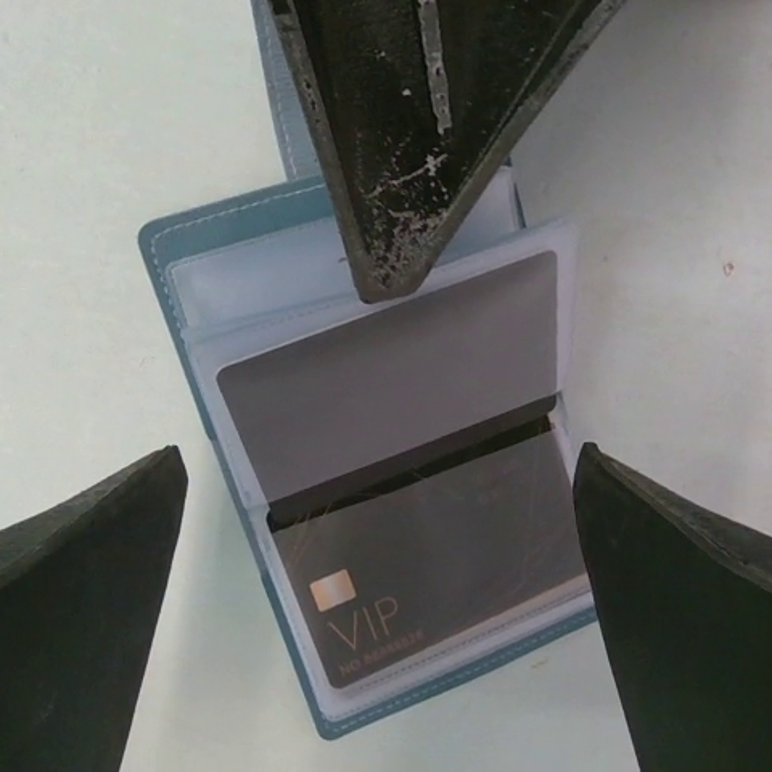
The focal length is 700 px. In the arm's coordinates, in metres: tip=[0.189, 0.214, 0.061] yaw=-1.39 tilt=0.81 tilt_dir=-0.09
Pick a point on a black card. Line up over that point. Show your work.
Black card: at (431, 555)
Spot straight below the gripper: (344, 437)
Offset right in the image ~ 0.026 m
Offset up in the image ~ -0.036 m
Image right, in the arm's axes = (cos(yaw), sin(yaw)) = (cos(-1.39), sin(-1.39)) = (0.180, -0.984)
Image up, in the arm's axes = (-sin(yaw), cos(yaw)) = (0.984, 0.180)
Move = offset right * image right + offset up * image up = 0.026 * (0.180, -0.984) + (-0.036) * (0.984, 0.180) = (-0.031, -0.032) m
Target = tip + move = (0.189, 0.214) + (-0.031, -0.032) = (0.158, 0.182) m
Length of the move = sqrt((-0.031)**2 + (-0.032)**2) = 0.045 m
Already lined up (within 0.02 m)? 0.045 >= 0.02, so no
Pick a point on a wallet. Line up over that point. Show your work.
Wallet: at (385, 409)
Spot straight below the gripper: (344, 437)
Offset right in the image ~ 0.010 m
Offset up in the image ~ 0.007 m
Image right, in the arm's axes = (cos(yaw), sin(yaw)) = (cos(-1.39), sin(-1.39)) = (0.180, -0.984)
Image up, in the arm's axes = (-sin(yaw), cos(yaw)) = (0.984, 0.180)
Move = offset right * image right + offset up * image up = 0.010 * (0.180, -0.984) + 0.007 * (0.984, 0.180) = (0.009, -0.009) m
Target = tip + move = (0.189, 0.214) + (0.009, -0.009) = (0.198, 0.205) m
Length of the move = sqrt(0.009**2 + (-0.009)**2) = 0.013 m
Already lined up (within 0.02 m)? 0.013 < 0.02, so yes
